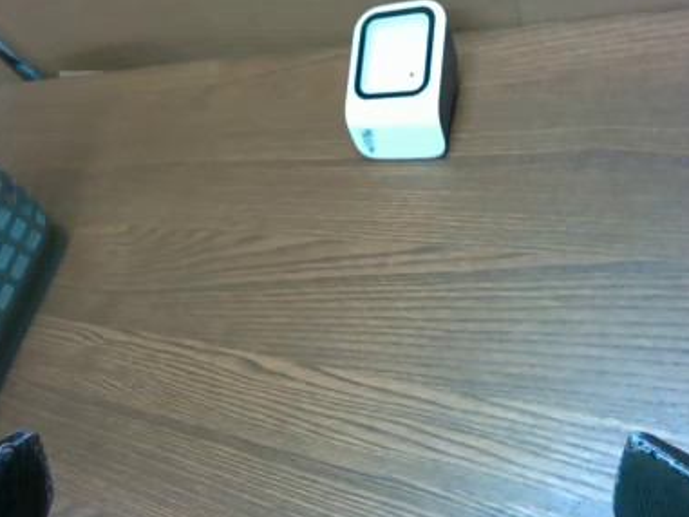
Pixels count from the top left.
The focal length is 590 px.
Tell me how far into the scene the spot at 402,405 sits, measured from the camera. No need to be exact. Depth: 45 cm.
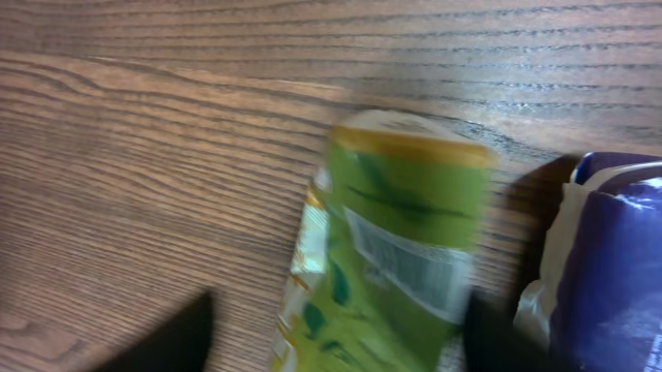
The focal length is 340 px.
Tell me how far into the scene the spot at 69,217 sits, measured from the camera. No need to be exact. Depth: 19 cm.
